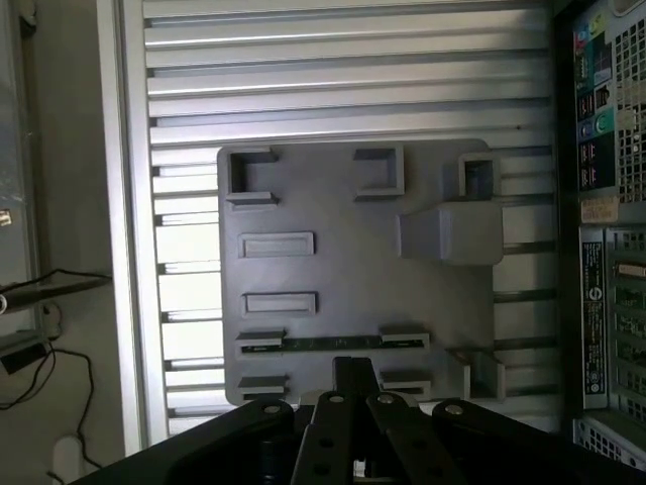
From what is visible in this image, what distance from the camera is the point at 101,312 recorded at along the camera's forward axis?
1.18 m

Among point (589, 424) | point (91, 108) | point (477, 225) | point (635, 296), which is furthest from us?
point (91, 108)

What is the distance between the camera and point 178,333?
1.066 ft

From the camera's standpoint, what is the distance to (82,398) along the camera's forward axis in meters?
1.19

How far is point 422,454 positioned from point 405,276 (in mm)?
242

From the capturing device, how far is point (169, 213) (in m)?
0.33

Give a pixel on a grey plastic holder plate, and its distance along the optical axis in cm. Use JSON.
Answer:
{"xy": [333, 274], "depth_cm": 31.4}

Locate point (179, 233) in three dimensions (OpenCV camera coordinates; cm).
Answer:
(-11.7, -1.1, 32.4)

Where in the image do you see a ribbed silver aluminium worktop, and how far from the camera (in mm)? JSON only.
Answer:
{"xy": [333, 80], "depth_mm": 322}

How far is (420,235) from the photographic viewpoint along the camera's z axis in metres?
0.23

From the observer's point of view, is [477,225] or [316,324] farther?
[316,324]

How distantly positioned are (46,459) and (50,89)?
110.8cm

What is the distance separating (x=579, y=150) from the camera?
0.985 feet

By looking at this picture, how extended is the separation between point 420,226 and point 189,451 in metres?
0.18

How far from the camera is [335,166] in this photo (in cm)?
31.4

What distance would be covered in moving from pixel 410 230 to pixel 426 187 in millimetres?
61

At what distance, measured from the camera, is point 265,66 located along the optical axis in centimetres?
32.3

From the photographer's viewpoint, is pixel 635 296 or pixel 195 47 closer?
pixel 635 296

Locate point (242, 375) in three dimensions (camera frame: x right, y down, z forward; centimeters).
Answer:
(-6.3, 10.2, 31.6)
